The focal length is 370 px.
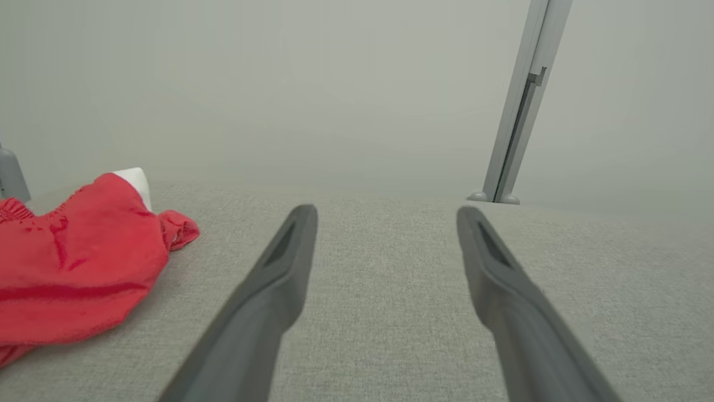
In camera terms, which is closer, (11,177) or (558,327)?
(558,327)

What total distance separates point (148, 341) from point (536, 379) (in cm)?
25.1

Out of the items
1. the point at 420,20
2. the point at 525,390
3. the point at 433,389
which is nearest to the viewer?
the point at 525,390

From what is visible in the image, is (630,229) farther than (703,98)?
No

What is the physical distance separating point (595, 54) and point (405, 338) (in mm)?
641

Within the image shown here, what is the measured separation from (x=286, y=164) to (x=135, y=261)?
503mm

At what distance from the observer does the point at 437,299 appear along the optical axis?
0.28 metres

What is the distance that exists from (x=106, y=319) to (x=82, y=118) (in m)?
0.66

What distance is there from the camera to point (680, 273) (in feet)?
1.06

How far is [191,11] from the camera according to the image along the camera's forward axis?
0.63 meters

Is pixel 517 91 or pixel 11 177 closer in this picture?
pixel 517 91

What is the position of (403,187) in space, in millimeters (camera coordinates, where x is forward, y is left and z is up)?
(755, -98, 27)

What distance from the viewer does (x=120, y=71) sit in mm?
685

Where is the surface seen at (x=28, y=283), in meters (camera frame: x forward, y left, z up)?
(0.227, 0.189, -0.048)

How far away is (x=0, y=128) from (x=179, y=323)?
794mm

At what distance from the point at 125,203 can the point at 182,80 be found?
0.48 m

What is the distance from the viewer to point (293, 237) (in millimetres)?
93

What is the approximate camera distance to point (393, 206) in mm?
425

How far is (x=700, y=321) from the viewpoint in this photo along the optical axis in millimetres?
264

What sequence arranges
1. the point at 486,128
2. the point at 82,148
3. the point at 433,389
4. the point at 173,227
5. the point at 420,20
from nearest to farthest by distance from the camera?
1. the point at 433,389
2. the point at 173,227
3. the point at 420,20
4. the point at 486,128
5. the point at 82,148

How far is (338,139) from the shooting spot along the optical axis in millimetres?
717

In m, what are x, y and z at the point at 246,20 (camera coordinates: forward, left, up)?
(0.629, 0.184, 0.303)

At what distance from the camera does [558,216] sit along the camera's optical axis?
0.43m
